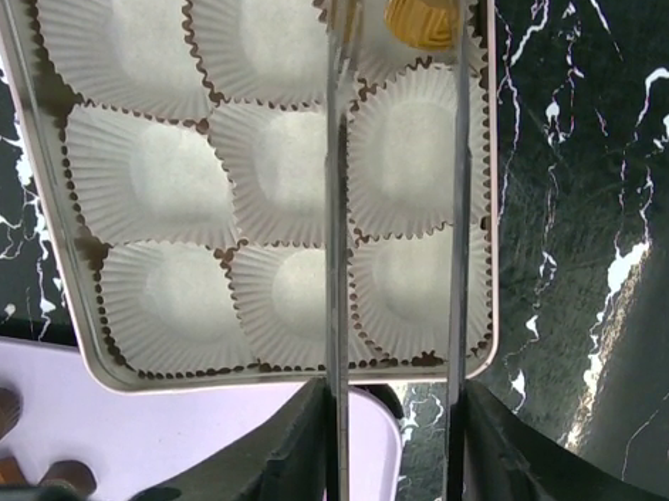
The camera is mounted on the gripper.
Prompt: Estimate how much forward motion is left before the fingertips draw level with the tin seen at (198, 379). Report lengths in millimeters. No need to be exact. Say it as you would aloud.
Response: Sixty-four millimetres.

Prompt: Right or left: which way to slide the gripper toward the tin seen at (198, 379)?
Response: Left.

